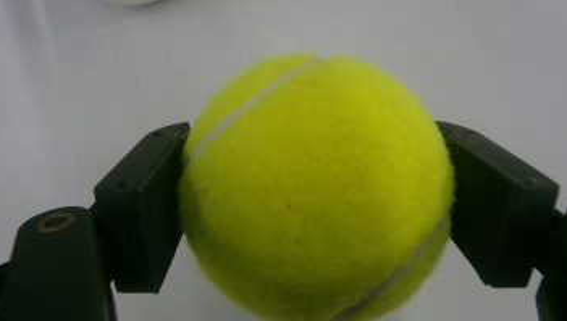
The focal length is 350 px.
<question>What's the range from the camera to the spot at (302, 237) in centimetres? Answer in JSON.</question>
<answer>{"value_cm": 7.3}</answer>
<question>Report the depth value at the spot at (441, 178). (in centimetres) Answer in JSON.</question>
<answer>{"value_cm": 8.1}</answer>
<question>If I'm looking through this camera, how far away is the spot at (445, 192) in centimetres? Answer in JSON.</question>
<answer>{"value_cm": 8.2}</answer>
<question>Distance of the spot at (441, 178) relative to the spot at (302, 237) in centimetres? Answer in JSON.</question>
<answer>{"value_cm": 3.6}</answer>
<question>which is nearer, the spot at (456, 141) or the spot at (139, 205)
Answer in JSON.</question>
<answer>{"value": "spot at (139, 205)"}</answer>
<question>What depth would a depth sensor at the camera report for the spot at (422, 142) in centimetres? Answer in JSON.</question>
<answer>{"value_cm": 8.0}</answer>
